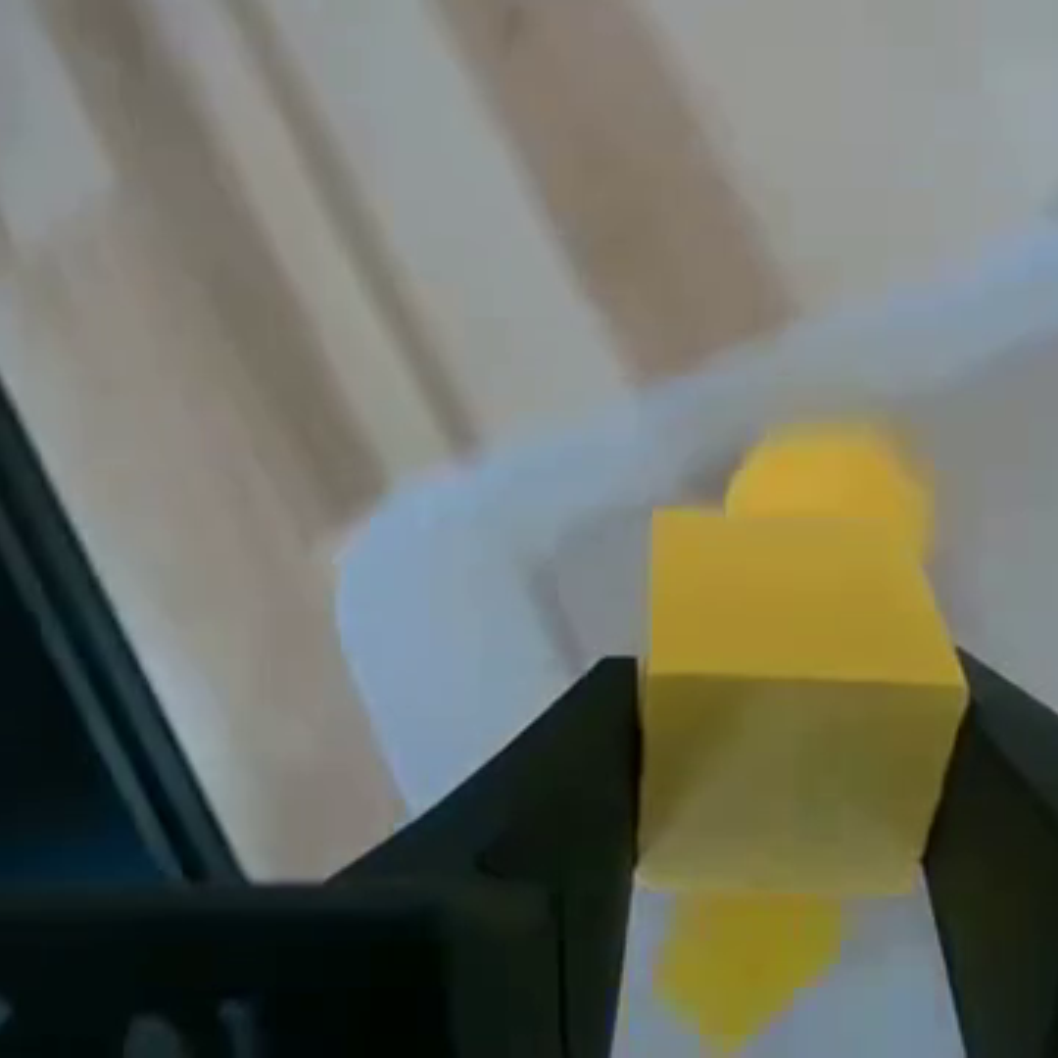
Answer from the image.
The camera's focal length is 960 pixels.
In reality, the small cube at (800, 665) is 2.9cm wide.
In camera coordinates, the small cube at (800, 665) has a depth of 8.6cm.
